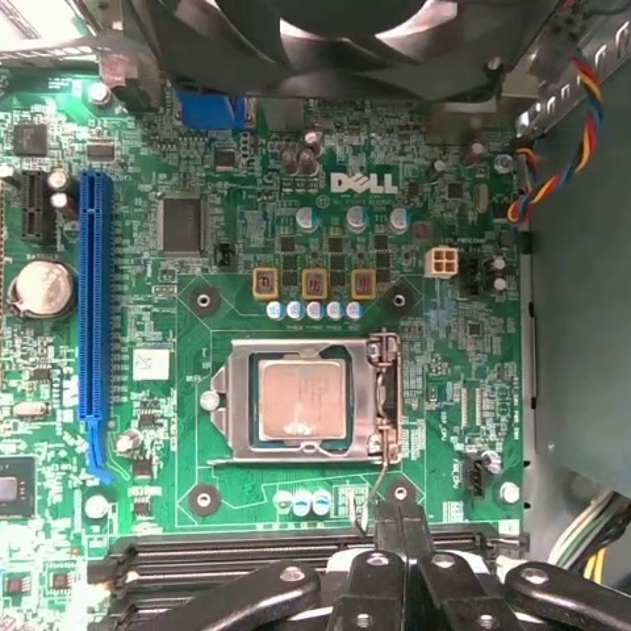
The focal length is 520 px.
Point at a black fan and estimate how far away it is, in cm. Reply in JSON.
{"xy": [327, 49], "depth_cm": 14.8}
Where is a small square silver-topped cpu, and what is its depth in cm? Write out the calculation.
Location: (301, 391)
Edge pixels: (259, 400), (346, 400)
Size in the image = 346 - 259 = 87 px
Real size ≈ 3.2 cm
Distance from the camera = focal length * real size / size in the image = 520 * 3.2 / 87 = 19.1 cm
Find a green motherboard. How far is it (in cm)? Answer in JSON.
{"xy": [268, 281], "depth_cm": 19.2}
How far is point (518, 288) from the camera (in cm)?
20.8
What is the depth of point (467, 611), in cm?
8.8
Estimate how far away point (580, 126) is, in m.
0.18
